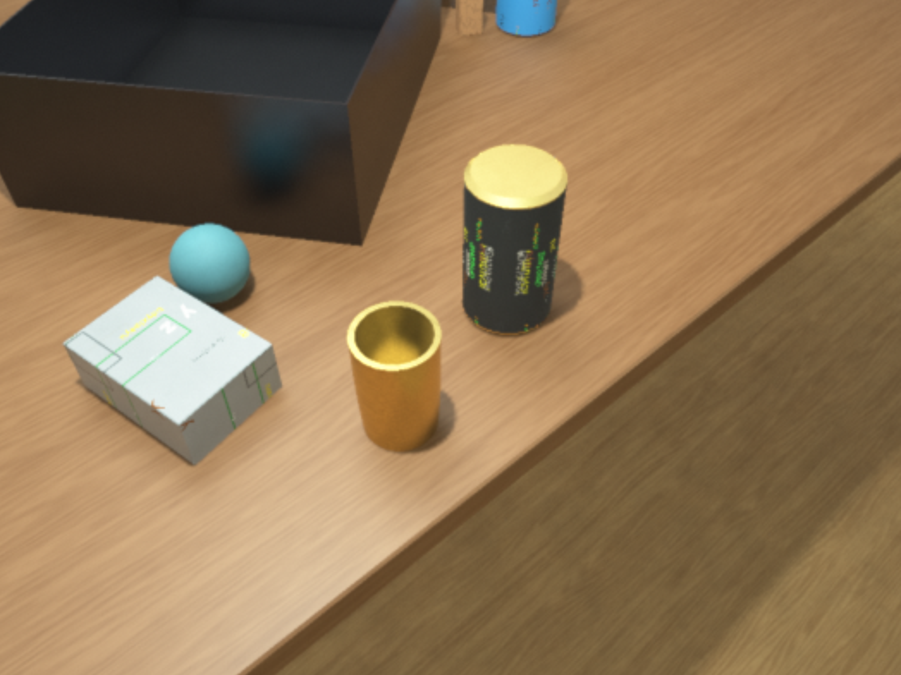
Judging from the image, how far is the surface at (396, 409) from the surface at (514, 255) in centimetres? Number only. 12.9
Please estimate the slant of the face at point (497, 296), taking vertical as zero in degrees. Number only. 0
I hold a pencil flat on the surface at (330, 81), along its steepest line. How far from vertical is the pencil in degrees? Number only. 90
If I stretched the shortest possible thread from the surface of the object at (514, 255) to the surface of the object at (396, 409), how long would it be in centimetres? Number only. 6.9
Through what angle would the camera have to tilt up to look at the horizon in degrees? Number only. 47
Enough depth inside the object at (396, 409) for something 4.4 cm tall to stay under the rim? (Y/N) Y.
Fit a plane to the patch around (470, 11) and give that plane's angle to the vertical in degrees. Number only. 0
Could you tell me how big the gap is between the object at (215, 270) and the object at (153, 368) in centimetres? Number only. 1.1
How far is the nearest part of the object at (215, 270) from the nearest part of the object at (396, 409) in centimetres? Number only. 13.4
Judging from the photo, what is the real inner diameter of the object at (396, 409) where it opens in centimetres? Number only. 4.7
